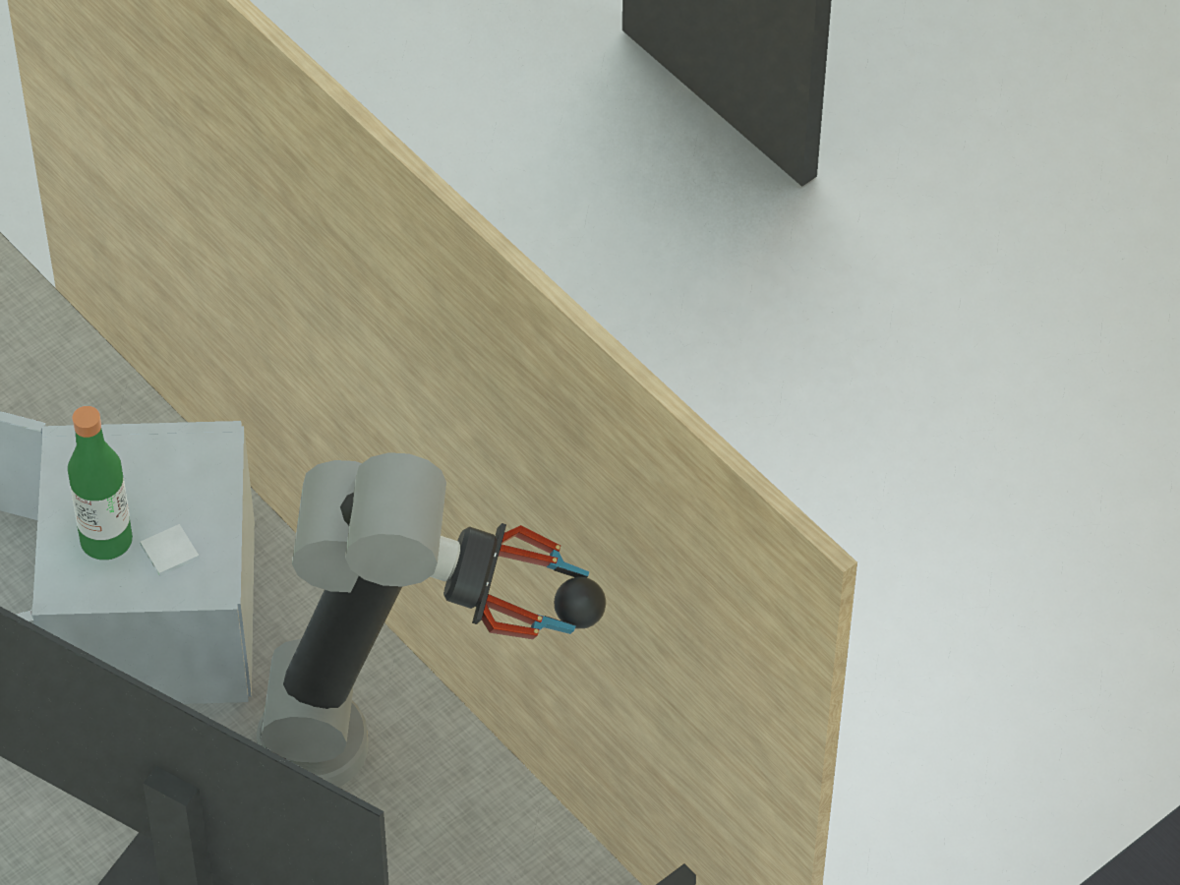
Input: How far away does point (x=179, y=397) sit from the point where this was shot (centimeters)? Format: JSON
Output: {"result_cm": 535}
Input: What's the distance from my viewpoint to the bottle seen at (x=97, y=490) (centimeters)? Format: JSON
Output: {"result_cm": 428}
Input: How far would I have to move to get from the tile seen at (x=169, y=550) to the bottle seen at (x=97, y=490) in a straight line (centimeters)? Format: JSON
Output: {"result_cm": 15}
